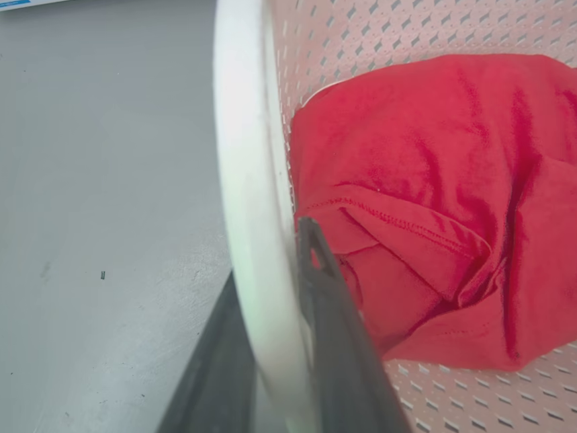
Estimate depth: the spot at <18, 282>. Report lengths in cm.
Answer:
About 41.8 cm.
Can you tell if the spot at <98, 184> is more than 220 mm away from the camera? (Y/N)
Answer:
Y.
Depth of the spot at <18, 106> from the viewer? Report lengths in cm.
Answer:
About 44.1 cm.
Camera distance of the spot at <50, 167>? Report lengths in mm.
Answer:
About 436 mm.
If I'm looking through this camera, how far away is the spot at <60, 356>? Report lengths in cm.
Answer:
About 40.9 cm.
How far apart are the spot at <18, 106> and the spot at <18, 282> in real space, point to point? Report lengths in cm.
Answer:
About 23.7 cm.
